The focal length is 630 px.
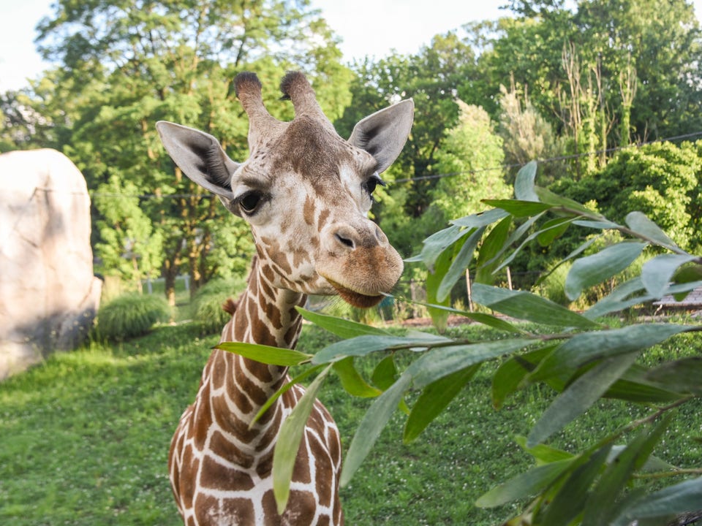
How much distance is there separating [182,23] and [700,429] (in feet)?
49.3

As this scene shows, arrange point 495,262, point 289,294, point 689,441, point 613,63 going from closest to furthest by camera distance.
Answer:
point 495,262, point 289,294, point 689,441, point 613,63

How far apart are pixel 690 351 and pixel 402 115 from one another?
240 inches

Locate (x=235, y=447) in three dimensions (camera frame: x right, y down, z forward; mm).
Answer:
(-428, 681, 2334)

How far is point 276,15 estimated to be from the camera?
54.1 ft

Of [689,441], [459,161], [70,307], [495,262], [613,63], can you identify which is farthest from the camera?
[613,63]

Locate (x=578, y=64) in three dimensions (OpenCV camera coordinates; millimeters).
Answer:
(7231, -6327, 20373)

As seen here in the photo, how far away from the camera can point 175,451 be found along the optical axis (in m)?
3.10

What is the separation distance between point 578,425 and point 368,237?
5.55 metres

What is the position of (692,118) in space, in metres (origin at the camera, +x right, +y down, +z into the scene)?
(11.91, -5.04, 22.37)

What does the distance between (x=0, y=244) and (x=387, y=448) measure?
7906 millimetres

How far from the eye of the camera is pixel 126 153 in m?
17.3

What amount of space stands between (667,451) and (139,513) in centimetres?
482

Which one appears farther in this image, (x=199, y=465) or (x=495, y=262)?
(x=199, y=465)

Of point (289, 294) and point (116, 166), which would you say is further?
point (116, 166)

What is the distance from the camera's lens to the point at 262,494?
2324 millimetres

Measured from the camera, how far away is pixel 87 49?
651 inches

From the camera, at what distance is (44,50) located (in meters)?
16.6

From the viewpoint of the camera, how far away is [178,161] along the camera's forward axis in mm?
2171

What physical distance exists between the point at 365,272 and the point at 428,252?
1.48ft

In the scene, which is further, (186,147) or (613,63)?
(613,63)

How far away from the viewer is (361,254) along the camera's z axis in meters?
1.62

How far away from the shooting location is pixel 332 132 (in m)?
2.09
